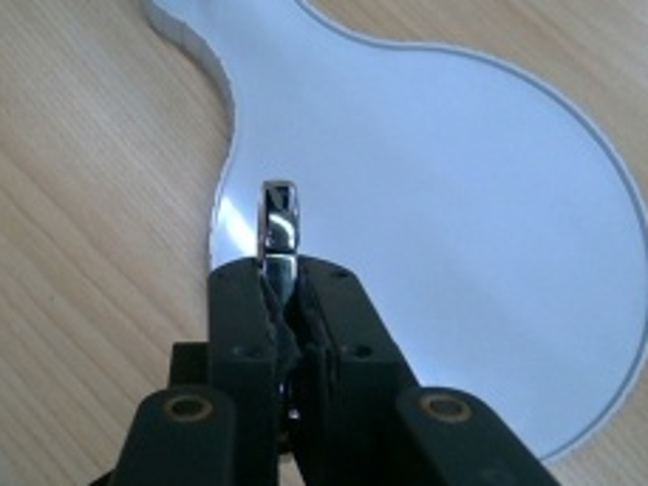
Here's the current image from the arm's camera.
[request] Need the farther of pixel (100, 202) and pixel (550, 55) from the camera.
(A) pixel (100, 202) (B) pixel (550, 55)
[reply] B
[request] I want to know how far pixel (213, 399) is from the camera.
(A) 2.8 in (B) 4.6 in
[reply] A
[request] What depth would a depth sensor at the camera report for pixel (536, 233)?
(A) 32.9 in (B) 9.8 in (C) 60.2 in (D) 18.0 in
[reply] B
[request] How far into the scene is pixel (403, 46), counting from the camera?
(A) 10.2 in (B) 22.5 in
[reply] A
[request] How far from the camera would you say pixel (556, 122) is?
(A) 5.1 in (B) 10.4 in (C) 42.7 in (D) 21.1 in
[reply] B
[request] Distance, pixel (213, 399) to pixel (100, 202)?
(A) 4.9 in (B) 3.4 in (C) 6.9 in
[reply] C
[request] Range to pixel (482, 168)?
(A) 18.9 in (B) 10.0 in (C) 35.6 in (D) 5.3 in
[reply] B
